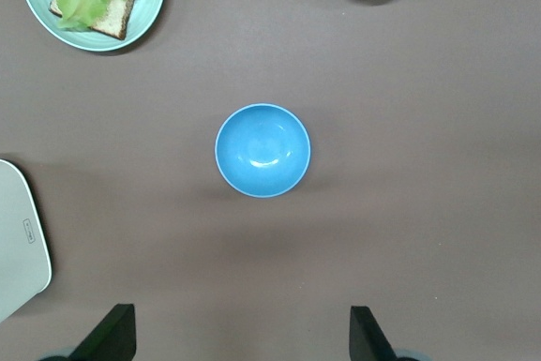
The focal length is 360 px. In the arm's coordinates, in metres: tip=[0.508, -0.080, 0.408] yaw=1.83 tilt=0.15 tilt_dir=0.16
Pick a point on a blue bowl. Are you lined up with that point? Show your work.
Blue bowl: pixel (262, 143)
Going straight down, the gripper lands at: (264, 156)
Gap right in the image ≈ -0.001 m
Gap up in the image ≈ 0.018 m
Image right, in the arm's axes = (cos(yaw), sin(yaw)) = (cos(1.83), sin(1.83)) = (-0.256, 0.967)
Image up, in the arm's axes = (-sin(yaw), cos(yaw)) = (-0.967, -0.256)
Move = gap right × image right + gap up × image up = -0.001 × (-0.256, 0.967) + 0.018 × (-0.967, -0.256) = (-0.017, -0.006) m
Goal = tip + move = (0.508, -0.080) + (-0.017, -0.006) = (0.491, -0.086) m
Length of the move = √((-0.017)² + (-0.006)²) = 0.018 m
Lined up (within 0.02 m)? 0.018 < 0.02, so yes
